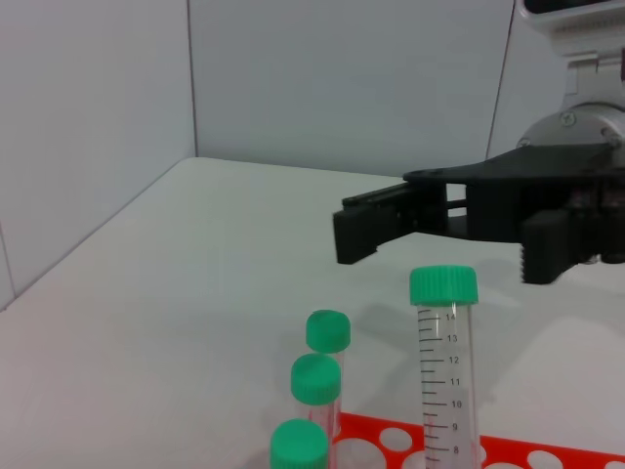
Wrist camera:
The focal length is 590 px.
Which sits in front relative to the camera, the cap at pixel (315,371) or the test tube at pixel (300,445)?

the test tube

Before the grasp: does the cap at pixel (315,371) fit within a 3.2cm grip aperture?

yes

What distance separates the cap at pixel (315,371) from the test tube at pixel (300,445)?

40mm

